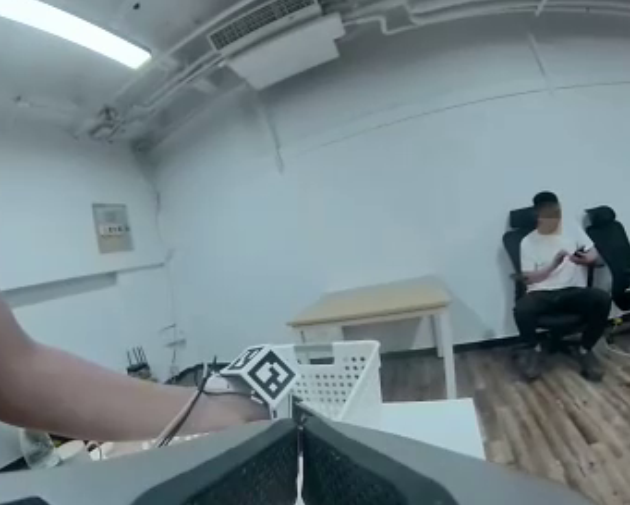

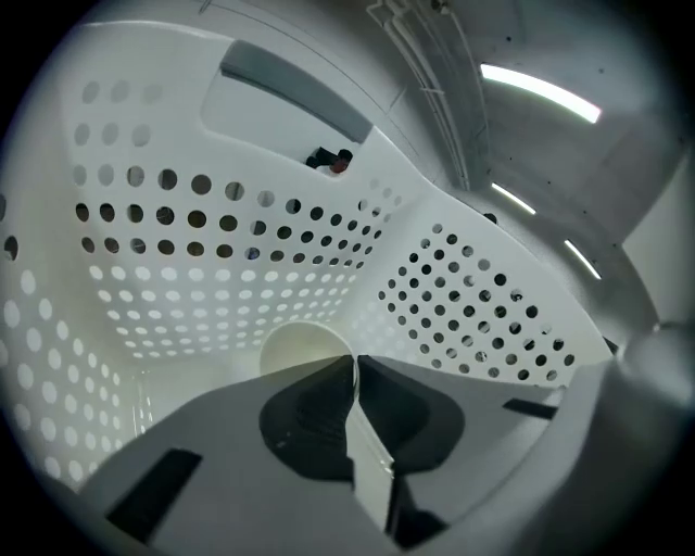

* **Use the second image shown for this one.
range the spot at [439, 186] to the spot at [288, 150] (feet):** 13.4
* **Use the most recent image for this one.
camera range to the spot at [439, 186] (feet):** 12.9
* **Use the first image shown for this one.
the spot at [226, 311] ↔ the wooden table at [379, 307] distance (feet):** 6.8
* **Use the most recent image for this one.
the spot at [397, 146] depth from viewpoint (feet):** 7.8
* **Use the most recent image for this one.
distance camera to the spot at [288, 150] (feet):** 5.3
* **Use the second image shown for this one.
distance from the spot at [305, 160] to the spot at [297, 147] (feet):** 0.7
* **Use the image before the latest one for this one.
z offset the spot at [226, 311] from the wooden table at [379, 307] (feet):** 4.8
